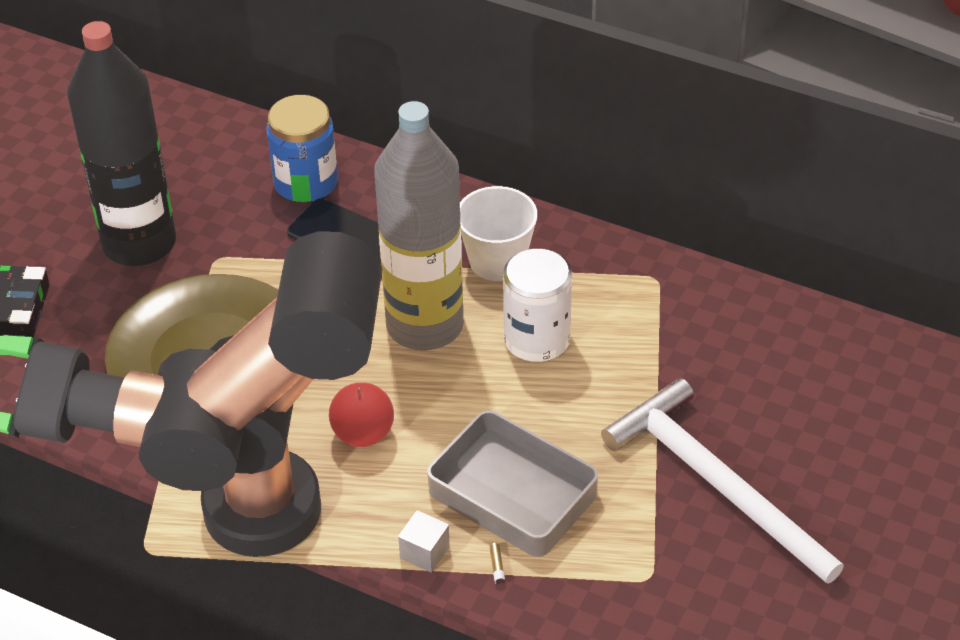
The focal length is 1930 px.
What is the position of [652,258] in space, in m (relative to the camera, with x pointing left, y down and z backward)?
(-0.200, -0.071, -2.233)

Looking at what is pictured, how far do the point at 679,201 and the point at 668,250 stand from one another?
18.3 centimetres

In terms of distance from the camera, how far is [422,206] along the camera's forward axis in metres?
1.979

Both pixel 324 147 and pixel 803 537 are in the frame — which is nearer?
pixel 803 537

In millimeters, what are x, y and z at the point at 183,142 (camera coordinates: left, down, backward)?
(367, -220, -2384)

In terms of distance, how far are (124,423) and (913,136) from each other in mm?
949

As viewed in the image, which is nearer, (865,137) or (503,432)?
(503,432)

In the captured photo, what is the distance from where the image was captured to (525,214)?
220.6 cm

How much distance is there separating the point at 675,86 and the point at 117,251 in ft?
2.238

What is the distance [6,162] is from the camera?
2364mm

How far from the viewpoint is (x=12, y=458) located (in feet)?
10.501

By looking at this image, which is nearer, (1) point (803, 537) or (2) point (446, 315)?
(1) point (803, 537)

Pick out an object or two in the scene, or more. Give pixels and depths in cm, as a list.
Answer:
- hammer (717, 473): 198.4 cm
- jar (302, 148): 223.7 cm

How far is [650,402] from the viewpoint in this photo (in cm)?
204.7

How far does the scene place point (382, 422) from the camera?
201.1cm

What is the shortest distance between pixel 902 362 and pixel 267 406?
73.6 cm

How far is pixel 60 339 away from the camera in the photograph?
2160mm

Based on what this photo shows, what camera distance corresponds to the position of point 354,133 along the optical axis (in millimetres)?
2605
